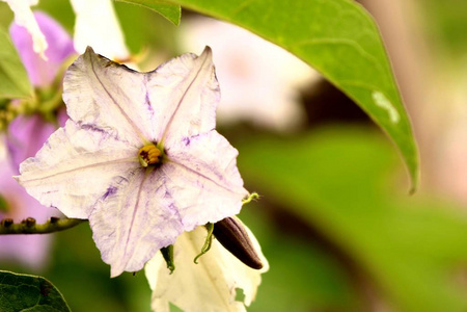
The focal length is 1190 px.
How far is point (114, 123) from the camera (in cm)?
28.6
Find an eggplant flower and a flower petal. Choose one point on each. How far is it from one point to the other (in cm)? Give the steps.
Eggplant flower: at (138, 157), depth ≈ 28.6 cm
Flower petal: at (76, 169), depth ≈ 27.7 cm
Difference across the image ≈ 1.4 cm
Depth difference = 28.6 - 27.7 = 0.9 cm
Straight-line distance = √(difference across the image² + depth difference²) = √(1.4² + 0.9²) = 1.7 cm
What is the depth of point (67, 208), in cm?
27.4
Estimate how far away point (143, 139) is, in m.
0.288
